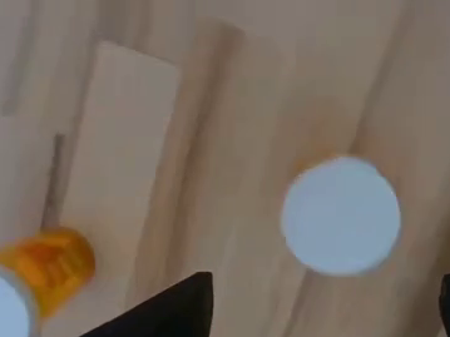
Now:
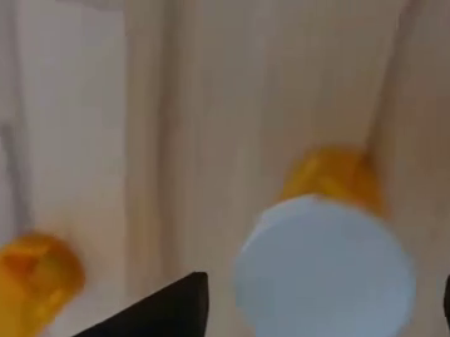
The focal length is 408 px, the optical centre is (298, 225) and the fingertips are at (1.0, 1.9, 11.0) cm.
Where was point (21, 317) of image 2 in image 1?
[38, 303]
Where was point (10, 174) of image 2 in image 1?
[50, 175]
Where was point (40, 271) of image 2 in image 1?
[60, 261]
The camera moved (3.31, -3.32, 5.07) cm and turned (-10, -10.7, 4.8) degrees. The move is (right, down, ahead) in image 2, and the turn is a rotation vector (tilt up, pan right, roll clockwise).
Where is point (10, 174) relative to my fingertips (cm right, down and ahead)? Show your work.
In image 1: (50, 175)
Lens distortion: small
Without the rotation = (50, 175) rotated by (10, 10.7, -4.8) degrees = (133, 125)
Disparity in x = 133 - 10 = 123 px
Pixels from centre = 133 - 298 = -165 px
Depth = (focal length * move right - pixels from centre * move ahead) / disparity = (408 * 3.31 - (-165) * 5.07) / 123 = (1350.48 - (-836.55)) / 123 = 2187.03 / 123 = 17.8 cm
Right of the camera ≈ -12.8 cm
Down from the camera ≈ -2.2 cm
From the fingertips = (right, down, depth) - fingertips = (-12.8, -2.2, 17.8) - (1.0, 1.9, 11.0) = (-13.8, -4.1, 6.8) cm
Is that point where the fingertips would close? no
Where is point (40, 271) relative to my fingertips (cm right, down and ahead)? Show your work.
In image 1: (60, 261)
Lens distortion: small
Without the rotation = (60, 261) rotated by (10, 10.7, -4.8) degrees = (154, 205)
Disparity in x = 154 - 40 = 114 px
Pixels from centre = 154 - 298 = -144 px
Depth = (focal length * move right - pixels from centre * move ahead) / disparity = (408 * 3.31 - (-144) * 5.07) / 114 = (1350.48 - (-730.08)) / 114 = 2080.56 / 114 = 18.3 cm
Right of the camera ≈ -11.8 cm
Down from the camera ≈ 2.1 cm
From the fingertips = (right, down, depth) - fingertips = (-11.8, 2.1, 18.3) - (1.0, 1.9, 11.0) = (-12.8, 0.2, 7.3) cm
Is that point where the fingertips would close? no
